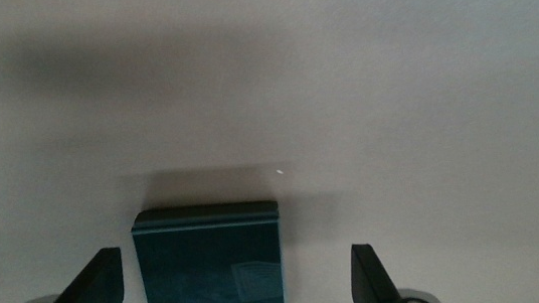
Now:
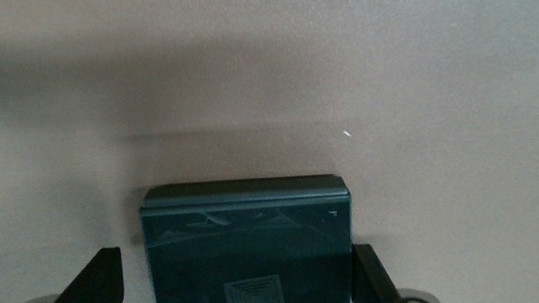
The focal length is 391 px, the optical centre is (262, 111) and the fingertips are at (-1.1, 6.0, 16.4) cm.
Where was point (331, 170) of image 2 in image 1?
[270, 197]
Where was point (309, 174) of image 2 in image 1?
[253, 201]
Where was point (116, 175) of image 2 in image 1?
[114, 201]
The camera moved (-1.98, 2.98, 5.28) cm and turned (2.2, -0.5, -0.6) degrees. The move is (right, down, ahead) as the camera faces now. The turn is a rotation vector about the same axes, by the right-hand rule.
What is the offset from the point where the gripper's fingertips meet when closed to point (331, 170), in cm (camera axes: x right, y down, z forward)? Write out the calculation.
Match in image 1: (270, 197)
Lens distortion: small
Corrected for the turn = (270, 197) rotated by (-2.2, 0.5, 0.6) degrees = (273, 213)
Disparity in x = 273 - 331 = -58 px
Pixels from centre = 273 - 262 = 11 px
Depth = (focal length × move right - pixels from centre × move ahead) / disparity = (391 × (-1.98) - 11 × 5.28) / (-58) = (-774.18 - 58.08) / (-58) = -832.26 / (-58) = 14.3 cm
Right of the camera = (x - centre x) × depth / focal length = (331 - 262) × 14.3 / 391 = 2.5 cm
Down from the camera = (y - centre y) × depth / focal length = (170 - 111) × 14.3 / 391 = 2.2 cm
From the fingertips = (right, down, depth) - fingertips = (2.5, 2.2, 14.3) - (-1.1, 6.0, 16.4) = (3.6, -3.8, -2.1) cm
Would the fingertips close on that exact spot? no
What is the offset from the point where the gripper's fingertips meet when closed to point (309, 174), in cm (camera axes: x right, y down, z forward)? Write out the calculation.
Match in image 1: (253, 201)
Lens distortion: small
Corrected for the turn = (253, 201) rotated by (-2.2, 0.5, 0.6) degrees = (255, 217)
Disparity in x = 255 - 309 = -54 px
Pixels from centre = 255 - 262 = -7 px
Depth = (focal length × move right - pixels from centre × move ahead) / disparity = (391 × (-1.98) - (-7) × 5.28) / (-54) = (-774.18 - (-36.96)) / (-54) = -737.22 / (-54) = 13.7 cm
Right of the camera = (x - centre x) × depth / focal length = (309 - 262) × 13.7 / 391 = 1.6 cm
Down from the camera = (y - centre y) × depth / focal length = (174 - 111) × 13.7 / 391 = 2.2 cm
From the fingertips = (right, down, depth) - fingertips = (1.6, 2.2, 13.7) - (-1.1, 6.0, 16.4) = (2.7, -3.8, -2.7) cm
Would the fingertips close on that exact spot? no
